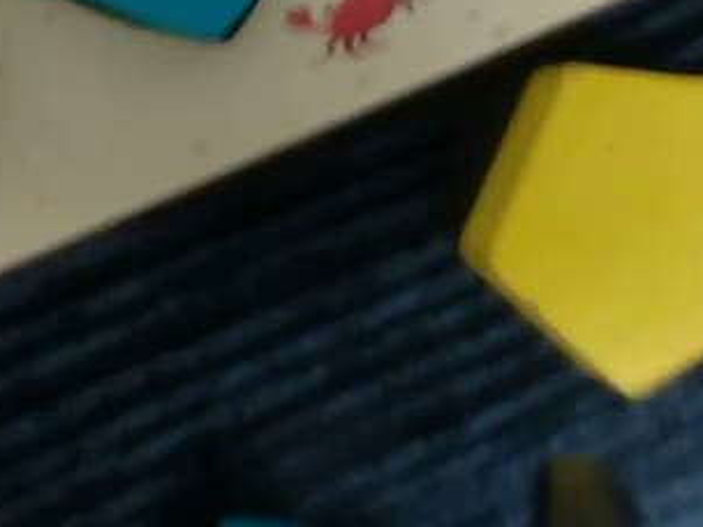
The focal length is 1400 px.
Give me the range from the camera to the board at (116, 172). 14.4 cm
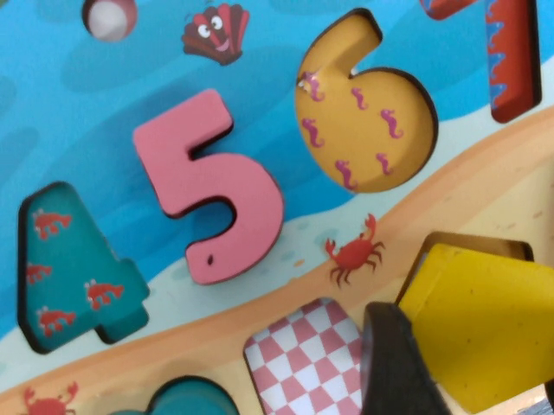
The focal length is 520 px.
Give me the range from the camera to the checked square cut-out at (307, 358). 12.6 cm
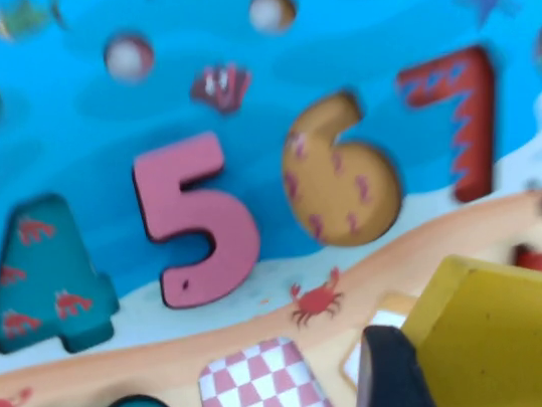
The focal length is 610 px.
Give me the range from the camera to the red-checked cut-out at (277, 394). 15.1 cm
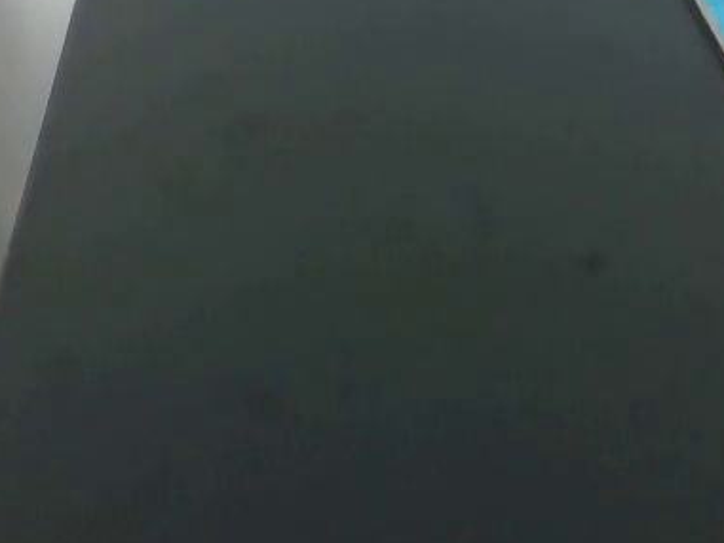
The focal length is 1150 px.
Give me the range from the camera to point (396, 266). 38.2 cm
